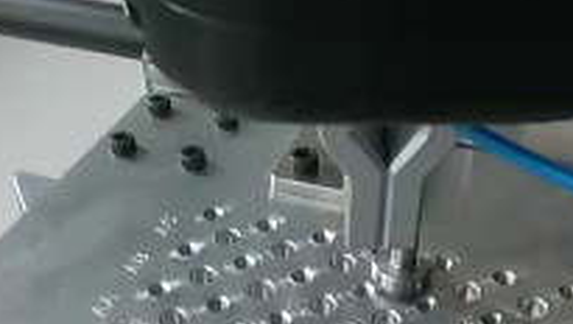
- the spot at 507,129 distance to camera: 33.1cm
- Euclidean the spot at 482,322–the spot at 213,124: 14.2cm
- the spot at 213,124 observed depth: 34.2cm
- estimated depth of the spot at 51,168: 149.5cm
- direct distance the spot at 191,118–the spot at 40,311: 11.4cm
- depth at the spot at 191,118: 34.5cm
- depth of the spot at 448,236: 28.1cm
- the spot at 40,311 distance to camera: 25.6cm
